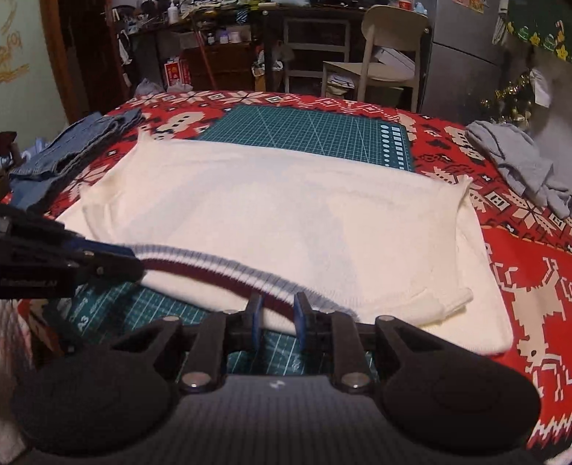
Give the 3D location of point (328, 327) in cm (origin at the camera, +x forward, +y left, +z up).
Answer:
(8.9, -1.5, -3.3)

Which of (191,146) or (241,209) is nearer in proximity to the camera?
(241,209)

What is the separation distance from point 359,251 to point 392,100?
1.58m

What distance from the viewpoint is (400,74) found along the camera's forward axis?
1.07 meters

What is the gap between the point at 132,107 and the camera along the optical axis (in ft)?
1.69

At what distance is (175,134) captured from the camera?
382 millimetres

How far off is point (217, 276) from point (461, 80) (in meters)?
1.73

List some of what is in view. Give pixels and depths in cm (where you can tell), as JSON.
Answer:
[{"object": "cream knit sweater", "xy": [287, 212], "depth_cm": 22.4}, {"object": "chair", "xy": [394, 28], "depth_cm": 77.8}, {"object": "red patterned tablecloth", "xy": [524, 286]}, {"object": "grey garment", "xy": [513, 157]}, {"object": "green cutting mat", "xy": [316, 132], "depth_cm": 37.0}]

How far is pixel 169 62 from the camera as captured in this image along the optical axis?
5.511ft

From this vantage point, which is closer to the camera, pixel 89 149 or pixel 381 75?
pixel 89 149

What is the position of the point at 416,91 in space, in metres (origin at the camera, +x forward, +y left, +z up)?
(1.042, -0.616, 0.658)

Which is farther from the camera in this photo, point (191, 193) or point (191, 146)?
point (191, 146)

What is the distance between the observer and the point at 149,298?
178 mm

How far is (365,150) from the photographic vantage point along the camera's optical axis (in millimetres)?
332

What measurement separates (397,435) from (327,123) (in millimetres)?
414

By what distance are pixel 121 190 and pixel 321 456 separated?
0.30m

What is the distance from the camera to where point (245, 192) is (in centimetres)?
24.3

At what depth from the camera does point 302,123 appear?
1.285 ft
